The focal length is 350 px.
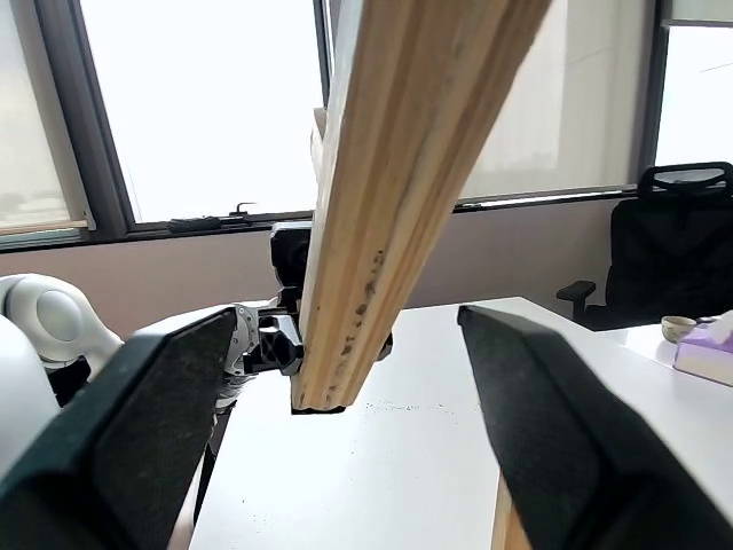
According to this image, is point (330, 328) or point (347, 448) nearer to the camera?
point (330, 328)

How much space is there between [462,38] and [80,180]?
1.591 m

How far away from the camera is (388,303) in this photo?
12.0 cm

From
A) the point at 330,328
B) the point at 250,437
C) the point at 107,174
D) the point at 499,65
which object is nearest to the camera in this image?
the point at 499,65

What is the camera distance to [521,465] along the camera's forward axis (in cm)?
7.5

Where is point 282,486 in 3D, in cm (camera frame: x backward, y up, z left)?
(-43.3, -23.8, 9.6)

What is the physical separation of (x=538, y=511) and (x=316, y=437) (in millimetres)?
480

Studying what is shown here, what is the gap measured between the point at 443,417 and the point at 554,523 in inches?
19.10

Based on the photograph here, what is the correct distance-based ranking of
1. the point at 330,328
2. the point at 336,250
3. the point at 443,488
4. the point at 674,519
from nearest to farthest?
the point at 674,519 → the point at 336,250 → the point at 330,328 → the point at 443,488

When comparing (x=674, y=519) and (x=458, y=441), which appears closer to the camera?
(x=674, y=519)

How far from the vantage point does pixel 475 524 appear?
362mm

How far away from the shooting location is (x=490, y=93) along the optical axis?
0.239 ft

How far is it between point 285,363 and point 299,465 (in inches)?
14.11

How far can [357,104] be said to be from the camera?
0.072m

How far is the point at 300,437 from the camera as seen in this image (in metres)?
0.513

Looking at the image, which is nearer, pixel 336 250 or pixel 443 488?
pixel 336 250

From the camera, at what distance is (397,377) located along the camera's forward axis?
63.2 cm

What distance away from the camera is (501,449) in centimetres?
8.5

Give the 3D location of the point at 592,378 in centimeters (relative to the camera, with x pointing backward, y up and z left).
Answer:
(-6.5, -1.6, -4.4)

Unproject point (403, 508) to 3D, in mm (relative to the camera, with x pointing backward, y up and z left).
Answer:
(-387, -237, -49)

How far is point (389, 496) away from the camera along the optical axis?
402mm

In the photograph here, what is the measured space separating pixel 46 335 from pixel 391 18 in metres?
0.308

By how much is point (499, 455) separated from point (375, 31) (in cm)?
9.5
